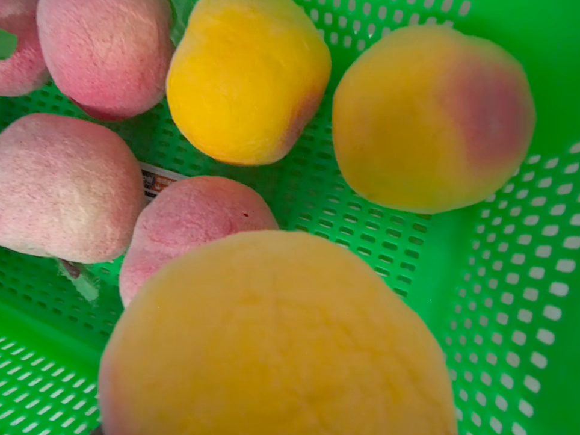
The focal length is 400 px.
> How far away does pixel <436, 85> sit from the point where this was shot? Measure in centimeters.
15.2 cm
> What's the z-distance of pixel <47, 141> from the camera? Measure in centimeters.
18.0 cm
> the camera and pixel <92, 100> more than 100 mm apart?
yes
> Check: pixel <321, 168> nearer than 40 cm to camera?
yes
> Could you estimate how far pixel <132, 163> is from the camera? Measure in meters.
0.204 m
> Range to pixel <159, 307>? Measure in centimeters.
7.5 cm
